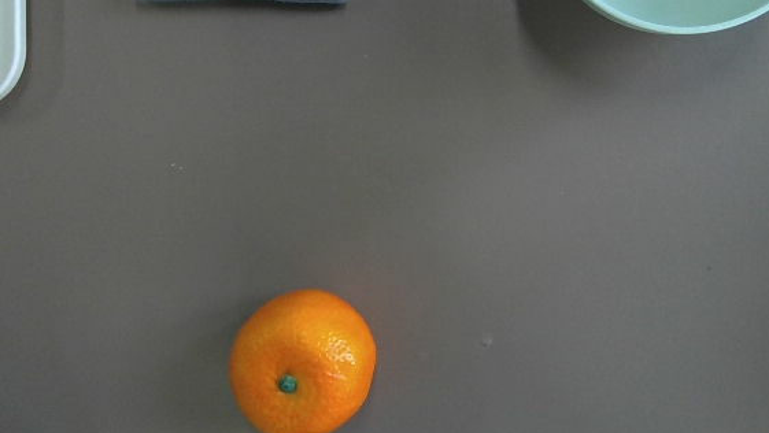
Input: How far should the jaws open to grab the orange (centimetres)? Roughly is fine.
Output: 7 centimetres
